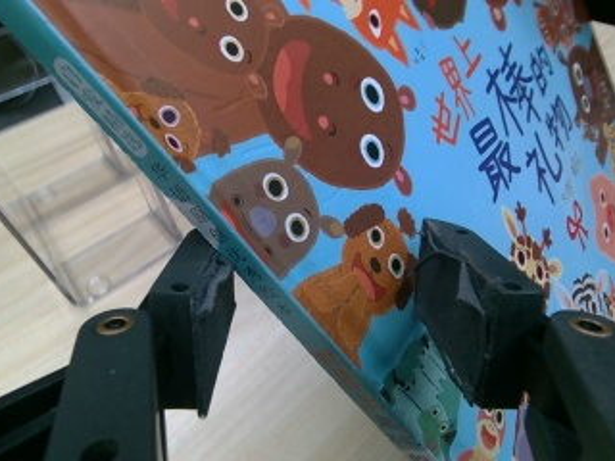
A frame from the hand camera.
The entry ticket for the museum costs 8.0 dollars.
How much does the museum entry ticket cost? 8.0 dollars
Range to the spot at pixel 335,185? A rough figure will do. Maybe 89 millimeters.
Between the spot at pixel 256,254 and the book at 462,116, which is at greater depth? The book at 462,116 is farther.
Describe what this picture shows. A black robotic gripper is holding a children's picture book with cartoon animals and Chinese writing on its blue cover, above a pale wood-look surface.
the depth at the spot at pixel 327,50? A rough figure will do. It's 95 millimeters away.
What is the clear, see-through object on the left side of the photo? A clear plastic box or stand
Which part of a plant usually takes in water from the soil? The roots
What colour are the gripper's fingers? The gripper's fingers are black.
